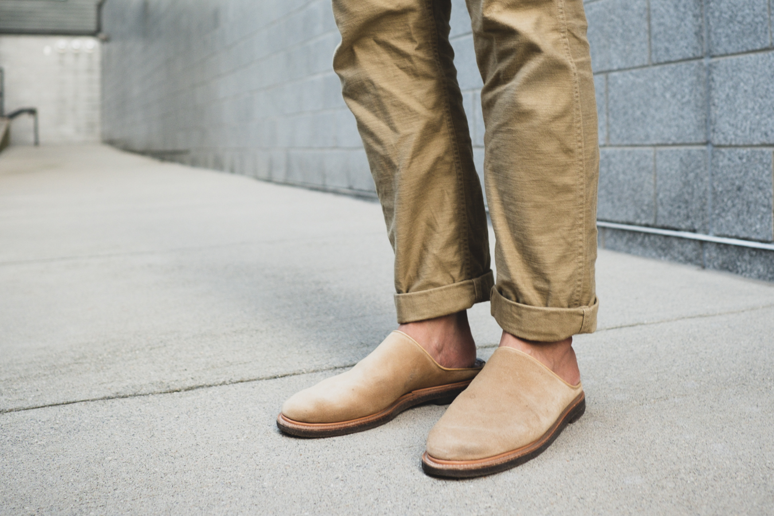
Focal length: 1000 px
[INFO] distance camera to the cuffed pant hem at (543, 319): 112.6 centimetres.
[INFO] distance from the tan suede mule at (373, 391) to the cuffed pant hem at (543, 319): 22.1 centimetres.
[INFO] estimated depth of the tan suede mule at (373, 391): 119.2 centimetres.
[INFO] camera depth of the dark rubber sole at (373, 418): 119.8 centimetres.
